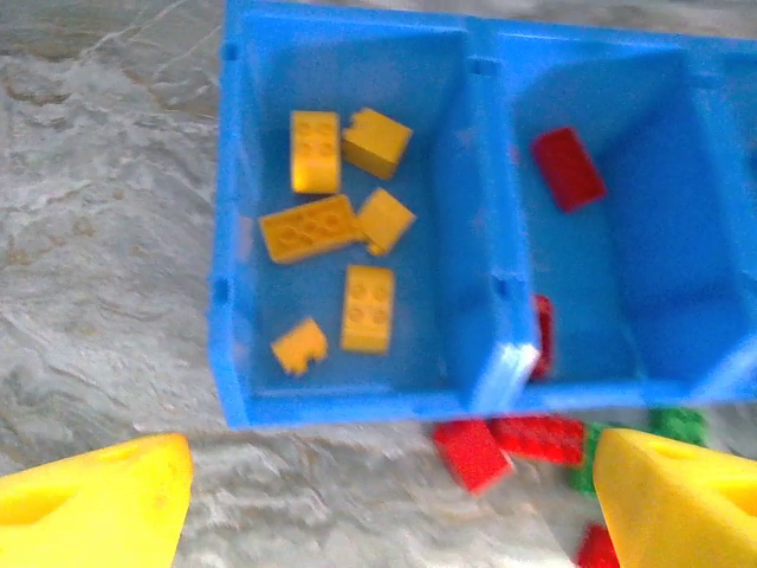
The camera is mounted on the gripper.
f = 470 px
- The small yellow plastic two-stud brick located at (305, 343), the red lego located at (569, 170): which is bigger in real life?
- The red lego
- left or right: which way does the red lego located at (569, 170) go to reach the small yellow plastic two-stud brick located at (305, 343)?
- Left
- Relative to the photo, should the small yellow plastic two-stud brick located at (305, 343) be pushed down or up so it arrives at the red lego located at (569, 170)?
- Up
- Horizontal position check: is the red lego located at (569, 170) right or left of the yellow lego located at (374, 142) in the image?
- Right
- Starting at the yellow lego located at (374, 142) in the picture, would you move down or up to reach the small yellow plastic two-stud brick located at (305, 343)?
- Down
